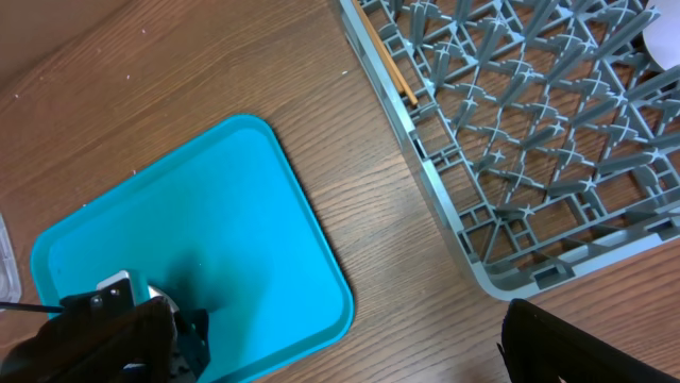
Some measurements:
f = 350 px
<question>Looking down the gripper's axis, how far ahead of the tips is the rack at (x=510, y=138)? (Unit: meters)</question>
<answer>0.286</answer>
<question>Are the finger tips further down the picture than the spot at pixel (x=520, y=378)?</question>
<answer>Nope.</answer>
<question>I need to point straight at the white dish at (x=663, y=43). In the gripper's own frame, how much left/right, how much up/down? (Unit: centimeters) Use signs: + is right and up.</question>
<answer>+28.8, +6.3</answer>
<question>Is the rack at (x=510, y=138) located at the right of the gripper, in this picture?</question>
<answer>Yep.</answer>
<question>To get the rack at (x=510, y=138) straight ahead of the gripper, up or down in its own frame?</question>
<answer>down</answer>
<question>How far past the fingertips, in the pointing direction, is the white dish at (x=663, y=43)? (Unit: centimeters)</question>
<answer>26.2</answer>
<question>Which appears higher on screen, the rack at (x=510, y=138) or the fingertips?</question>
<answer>The rack at (x=510, y=138).</answer>
